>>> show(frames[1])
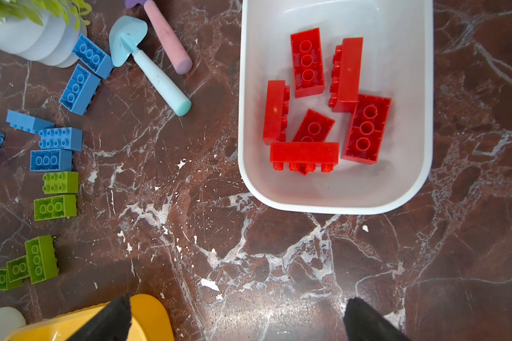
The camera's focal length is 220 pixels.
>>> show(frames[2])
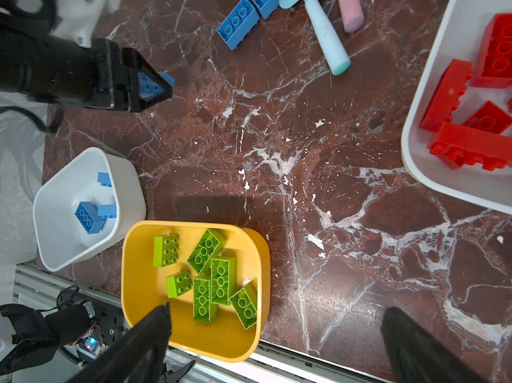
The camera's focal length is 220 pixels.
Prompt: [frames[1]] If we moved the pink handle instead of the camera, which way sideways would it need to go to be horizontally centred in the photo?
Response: right

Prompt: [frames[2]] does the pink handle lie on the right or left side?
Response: right

